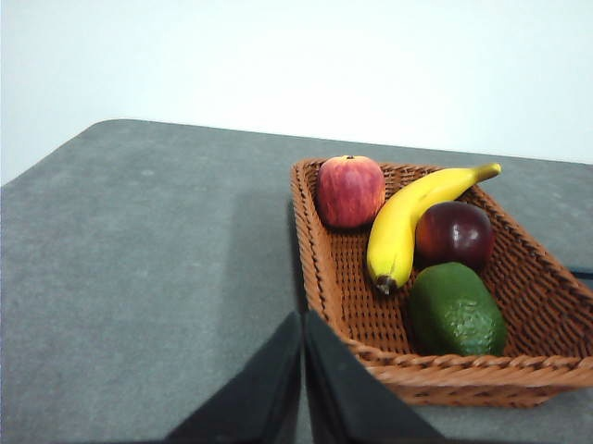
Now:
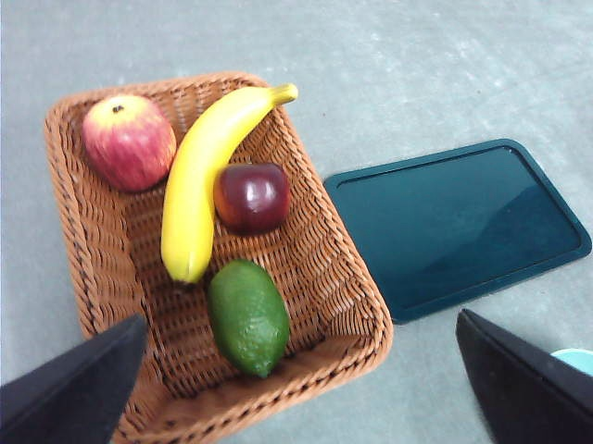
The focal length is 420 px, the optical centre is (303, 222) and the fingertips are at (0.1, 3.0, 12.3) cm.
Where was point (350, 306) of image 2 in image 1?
[579, 338]
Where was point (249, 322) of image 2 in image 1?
[465, 301]
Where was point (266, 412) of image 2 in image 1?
[490, 373]
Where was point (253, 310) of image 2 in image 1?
[468, 292]
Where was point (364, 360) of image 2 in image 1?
out of view
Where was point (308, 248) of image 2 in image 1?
[514, 293]
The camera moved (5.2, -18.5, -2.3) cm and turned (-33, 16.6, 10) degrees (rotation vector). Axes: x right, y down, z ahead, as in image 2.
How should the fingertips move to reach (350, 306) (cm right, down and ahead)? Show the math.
In image 1: (579, 338)
Lens distortion: small
Corrected for the turn = (579, 338) rotated by (33, -16.6, -10) degrees = (428, 53)
Parallax in y = 53 - 306 = -253 px
Pixels from centre = 53 - 222 = -169 px
Depth = (focal length * move down - pixels from centre * move ahead) / parallax = (420 * (-18.5) - (-169) * (-2.3)) / (-253) = (-7770 - 388.7) / (-253) = -8158.7 / (-253) = 32.2 cm
Right of the camera = (x - centre x) * depth / focal length = (350 - 303) * 32.2 / 420 = 3.6 cm
Down from the camera = (y - centre y) * depth / focal length = (306 - 222) * 32.2 / 420 = 6.4 cm
Offset = (right, down, depth) - fingertips = (3.6, 6.4, 32.2) - (0.1, 3.0, 12.3) = (3.5, 3.4, 19.9) cm
Between the fingers? no
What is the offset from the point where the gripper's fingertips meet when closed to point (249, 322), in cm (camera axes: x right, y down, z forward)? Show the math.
In image 1: (465, 301)
Lens distortion: small
Corrected for the turn = (465, 301) rotated by (33, -16.6, -10) degrees = (330, 32)
Parallax in y = 32 - 322 = -290 px
Pixels from centre = 32 - 222 = -190 px
Depth = (focal length * move down - pixels from centre * move ahead) / parallax = (420 * (-18.5) - (-190) * (-2.3)) / (-290) = (-7770 - 437) / (-290) = -8207 / (-290) = 28.3 cm
Right of the camera = (x - centre x) * depth / focal length = (249 - 303) * 28.3 / 420 = -3.6 cm
Down from the camera = (y - centre y) * depth / focal length = (322 - 222) * 28.3 / 420 = 6.7 cm
Offset = (right, down, depth) - fingertips = (-3.6, 6.7, 28.3) - (0.1, 3.0, 12.3) = (-3.7, 3.7, 16.0) cm
Between the fingers? no
